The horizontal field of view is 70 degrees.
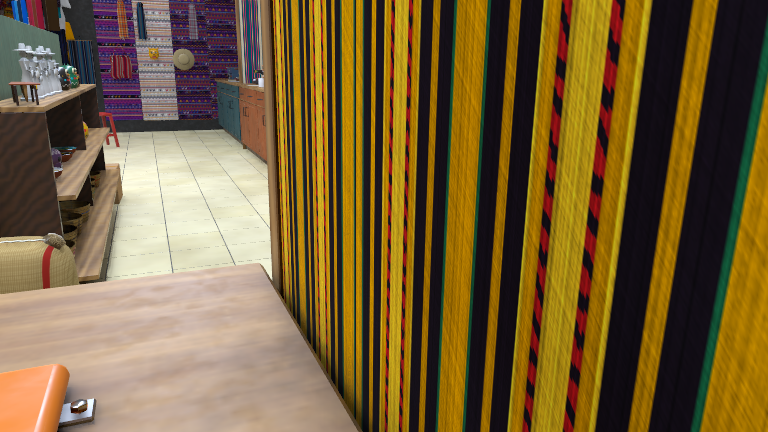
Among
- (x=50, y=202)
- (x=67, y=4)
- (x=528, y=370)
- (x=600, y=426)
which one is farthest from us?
(x=67, y=4)

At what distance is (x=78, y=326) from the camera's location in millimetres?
488

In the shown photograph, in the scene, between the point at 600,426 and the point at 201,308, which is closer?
the point at 600,426

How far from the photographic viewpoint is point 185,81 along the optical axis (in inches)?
359.10

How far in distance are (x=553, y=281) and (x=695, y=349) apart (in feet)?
0.171

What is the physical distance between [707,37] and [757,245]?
4.8cm

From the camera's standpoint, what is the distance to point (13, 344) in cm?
45.5

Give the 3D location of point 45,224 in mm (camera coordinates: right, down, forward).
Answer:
(-1237, 31, 1996)

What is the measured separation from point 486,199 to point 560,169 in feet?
0.144

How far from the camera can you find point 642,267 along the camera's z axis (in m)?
0.147

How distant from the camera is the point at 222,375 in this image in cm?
41.4

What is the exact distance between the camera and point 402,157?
281mm

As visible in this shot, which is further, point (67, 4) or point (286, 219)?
point (67, 4)

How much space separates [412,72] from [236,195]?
465.1 cm

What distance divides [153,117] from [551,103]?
9.832m

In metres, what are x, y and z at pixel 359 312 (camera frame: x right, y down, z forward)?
(-0.016, 0.065, 0.366)

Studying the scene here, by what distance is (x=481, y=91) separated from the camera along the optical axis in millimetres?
210

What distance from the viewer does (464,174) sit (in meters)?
0.227

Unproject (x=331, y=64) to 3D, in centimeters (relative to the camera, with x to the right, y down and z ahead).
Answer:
(-3.6, -10.3, 37.2)

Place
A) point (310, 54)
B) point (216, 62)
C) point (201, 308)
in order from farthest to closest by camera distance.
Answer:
point (216, 62) > point (201, 308) > point (310, 54)

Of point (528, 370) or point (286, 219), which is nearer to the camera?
point (528, 370)

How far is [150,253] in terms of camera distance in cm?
325.1

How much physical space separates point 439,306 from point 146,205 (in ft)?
14.839
